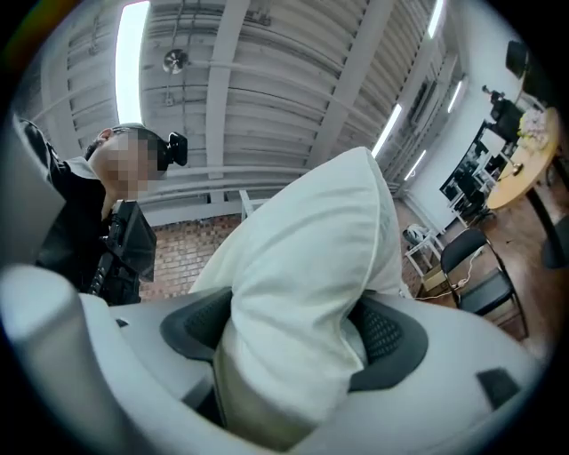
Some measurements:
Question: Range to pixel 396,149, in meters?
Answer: 2.982 m

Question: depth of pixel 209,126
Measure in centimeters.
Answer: 105.5 cm

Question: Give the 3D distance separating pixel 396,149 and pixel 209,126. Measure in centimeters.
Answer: 467.2 cm

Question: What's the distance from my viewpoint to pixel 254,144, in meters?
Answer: 1.769 m

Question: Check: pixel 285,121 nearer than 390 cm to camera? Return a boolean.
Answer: true

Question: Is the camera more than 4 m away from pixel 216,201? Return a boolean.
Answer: false

